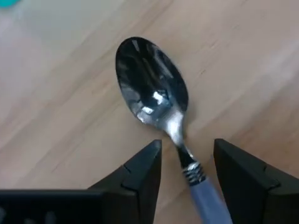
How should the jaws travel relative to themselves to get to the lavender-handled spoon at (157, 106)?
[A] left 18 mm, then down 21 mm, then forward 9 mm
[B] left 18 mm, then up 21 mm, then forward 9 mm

[B]

